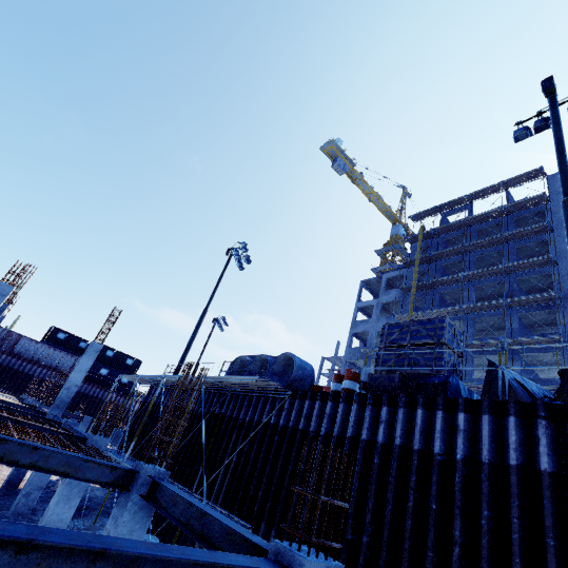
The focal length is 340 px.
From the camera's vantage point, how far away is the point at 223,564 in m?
3.13

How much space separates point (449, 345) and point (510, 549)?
4.99m

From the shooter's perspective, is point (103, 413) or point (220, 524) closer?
point (220, 524)

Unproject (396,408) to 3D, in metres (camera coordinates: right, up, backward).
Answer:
(2.97, -3.25, -8.72)

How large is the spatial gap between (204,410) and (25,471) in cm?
1007

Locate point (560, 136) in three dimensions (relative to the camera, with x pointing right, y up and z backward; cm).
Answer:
(857, 456, -997)

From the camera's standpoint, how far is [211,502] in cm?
1202

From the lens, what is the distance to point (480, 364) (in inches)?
1338

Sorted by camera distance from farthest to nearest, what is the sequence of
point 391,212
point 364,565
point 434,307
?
point 391,212
point 434,307
point 364,565

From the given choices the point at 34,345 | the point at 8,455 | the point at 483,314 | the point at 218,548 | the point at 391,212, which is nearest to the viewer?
the point at 218,548

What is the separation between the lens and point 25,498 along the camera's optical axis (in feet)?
44.6

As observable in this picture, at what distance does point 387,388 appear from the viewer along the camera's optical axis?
1007cm

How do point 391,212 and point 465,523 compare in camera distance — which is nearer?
point 465,523

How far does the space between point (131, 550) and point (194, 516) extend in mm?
3440

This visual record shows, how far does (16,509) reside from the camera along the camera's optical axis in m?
13.4

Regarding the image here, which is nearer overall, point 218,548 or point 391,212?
point 218,548

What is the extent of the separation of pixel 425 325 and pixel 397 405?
284 centimetres

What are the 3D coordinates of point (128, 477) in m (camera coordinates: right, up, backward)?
(-3.25, -4.07, -7.31)

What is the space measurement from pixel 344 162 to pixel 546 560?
201 feet

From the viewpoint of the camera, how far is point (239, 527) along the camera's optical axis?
4.92m

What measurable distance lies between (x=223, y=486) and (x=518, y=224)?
4079cm

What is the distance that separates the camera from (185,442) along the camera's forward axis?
15.6 metres

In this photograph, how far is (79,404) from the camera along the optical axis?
132ft
